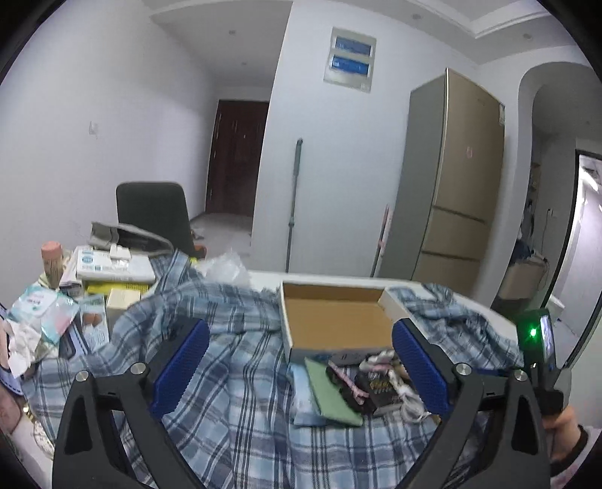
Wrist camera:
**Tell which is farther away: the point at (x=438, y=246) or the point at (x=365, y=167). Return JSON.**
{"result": "point at (x=365, y=167)"}

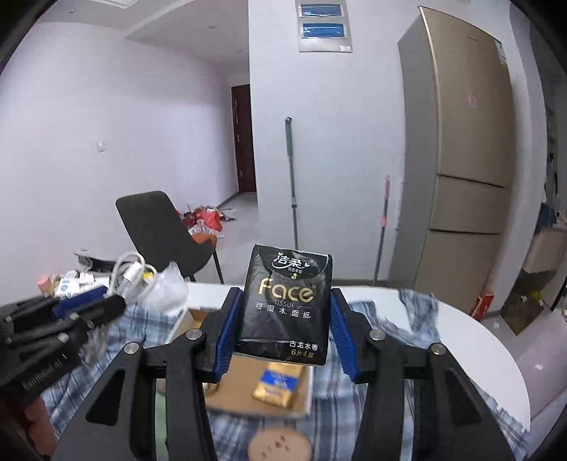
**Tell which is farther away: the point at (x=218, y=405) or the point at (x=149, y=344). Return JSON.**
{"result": "point at (x=149, y=344)"}

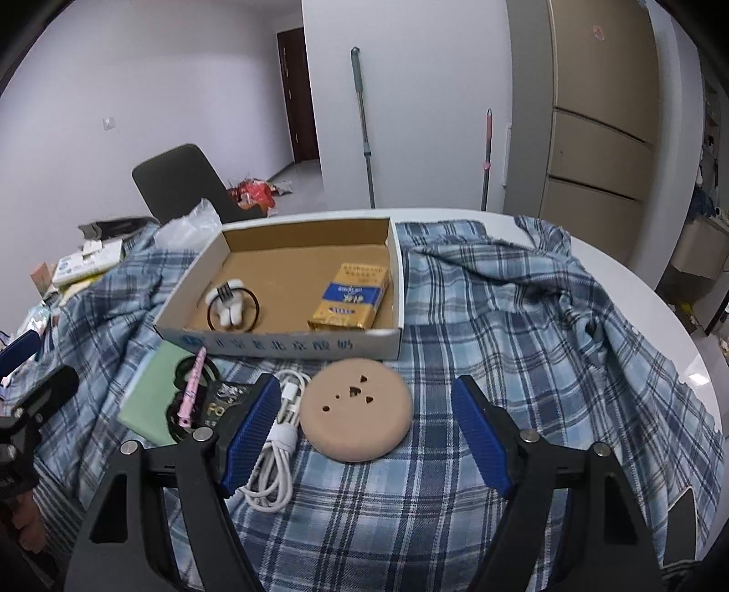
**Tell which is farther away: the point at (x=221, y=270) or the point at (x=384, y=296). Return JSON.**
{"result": "point at (x=221, y=270)"}

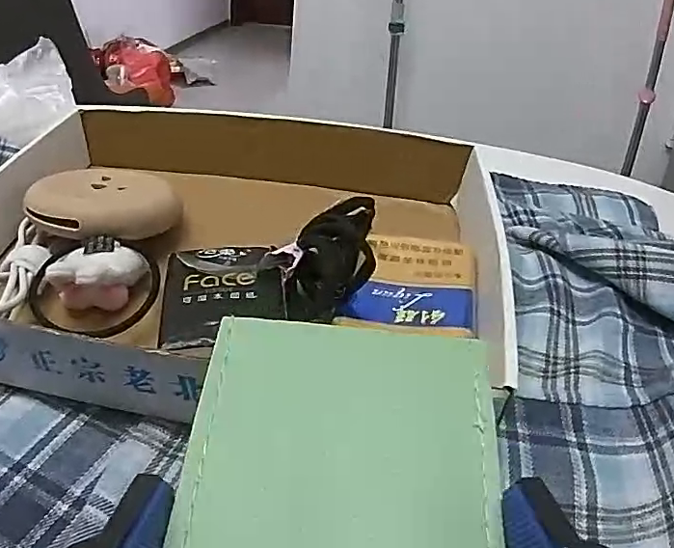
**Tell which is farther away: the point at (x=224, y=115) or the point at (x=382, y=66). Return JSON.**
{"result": "point at (x=382, y=66)"}

